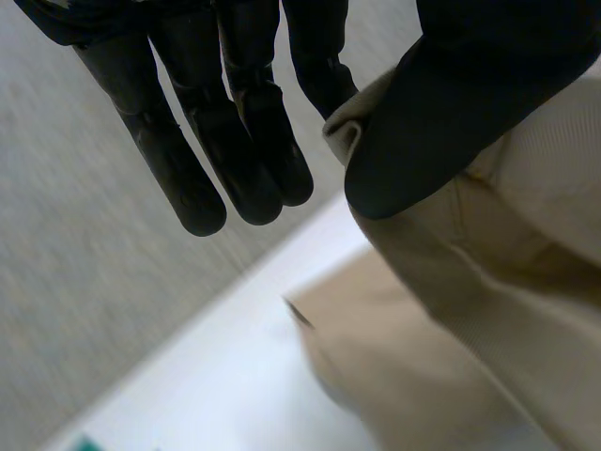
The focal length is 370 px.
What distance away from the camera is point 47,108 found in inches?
20.94

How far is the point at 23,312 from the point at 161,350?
199 millimetres

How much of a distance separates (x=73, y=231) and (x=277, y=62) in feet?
1.531

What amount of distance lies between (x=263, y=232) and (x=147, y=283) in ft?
0.710

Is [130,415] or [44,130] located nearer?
[130,415]

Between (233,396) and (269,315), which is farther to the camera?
(269,315)

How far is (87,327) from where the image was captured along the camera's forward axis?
1.803 ft

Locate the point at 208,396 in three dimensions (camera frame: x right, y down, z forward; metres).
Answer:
(-0.096, 0.172, 0.377)

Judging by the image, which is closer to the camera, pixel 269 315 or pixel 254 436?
pixel 254 436

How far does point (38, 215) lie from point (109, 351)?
227 millimetres

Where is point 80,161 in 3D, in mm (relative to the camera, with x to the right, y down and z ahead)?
(-332, -102, 550)

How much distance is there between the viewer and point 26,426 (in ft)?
1.683

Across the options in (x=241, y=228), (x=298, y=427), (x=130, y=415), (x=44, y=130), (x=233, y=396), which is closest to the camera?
(x=298, y=427)

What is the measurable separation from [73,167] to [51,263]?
14.4cm

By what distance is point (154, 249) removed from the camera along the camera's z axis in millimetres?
597

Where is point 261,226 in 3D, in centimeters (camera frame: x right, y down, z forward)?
(-7.4, -0.3, 68.6)

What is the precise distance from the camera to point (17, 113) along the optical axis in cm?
51.5

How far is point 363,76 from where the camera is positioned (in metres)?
0.808

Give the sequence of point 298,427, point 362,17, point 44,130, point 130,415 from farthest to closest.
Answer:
point 362,17 → point 44,130 → point 130,415 → point 298,427

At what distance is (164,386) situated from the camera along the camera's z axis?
46.3 centimetres

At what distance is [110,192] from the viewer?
56.8cm

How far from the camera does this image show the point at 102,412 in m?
0.512

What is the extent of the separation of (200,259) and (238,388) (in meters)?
0.314
